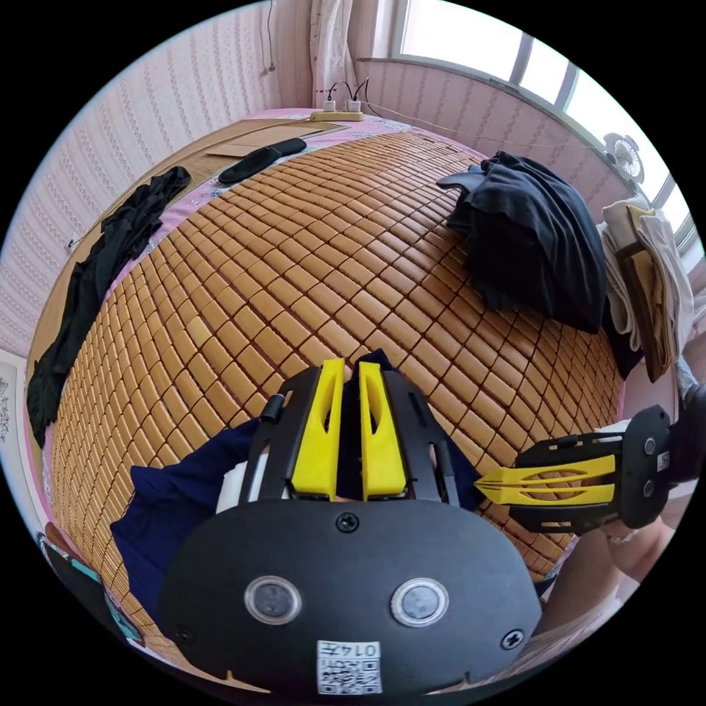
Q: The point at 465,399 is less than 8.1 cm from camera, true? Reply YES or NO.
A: NO.
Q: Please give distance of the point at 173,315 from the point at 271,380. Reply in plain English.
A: 16.9 cm
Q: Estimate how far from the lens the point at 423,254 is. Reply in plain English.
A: The point at 423,254 sits about 23.4 cm away.
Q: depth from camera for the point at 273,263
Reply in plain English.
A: 22.1 cm or so.
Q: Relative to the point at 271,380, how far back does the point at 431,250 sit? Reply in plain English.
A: Close to 5.5 cm.
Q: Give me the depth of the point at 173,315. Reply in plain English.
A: Approximately 19.7 cm.
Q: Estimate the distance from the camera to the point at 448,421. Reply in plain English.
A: It's 17.9 cm away.
